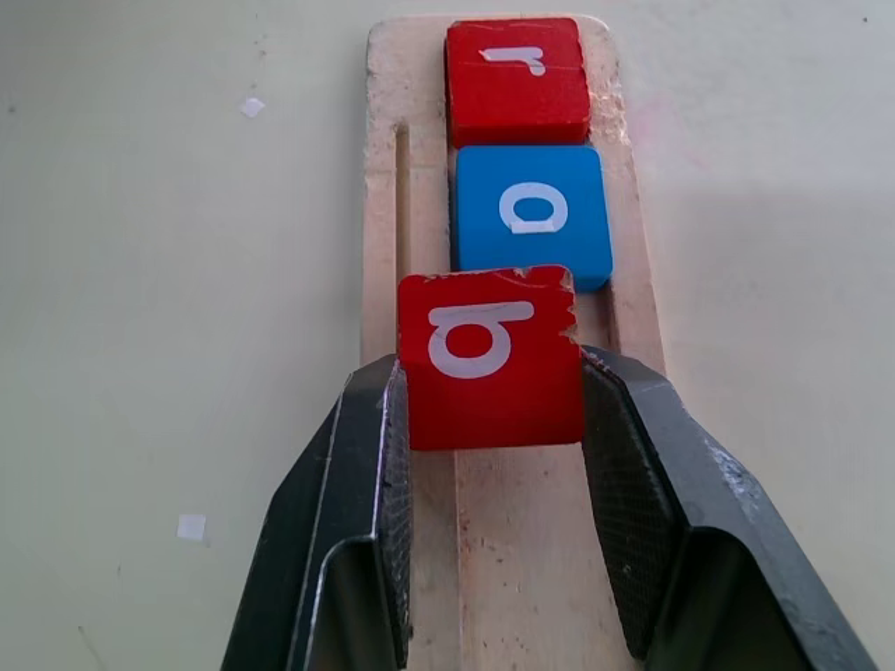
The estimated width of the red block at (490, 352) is 30 mm.
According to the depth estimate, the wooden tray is 95 mm from the camera.
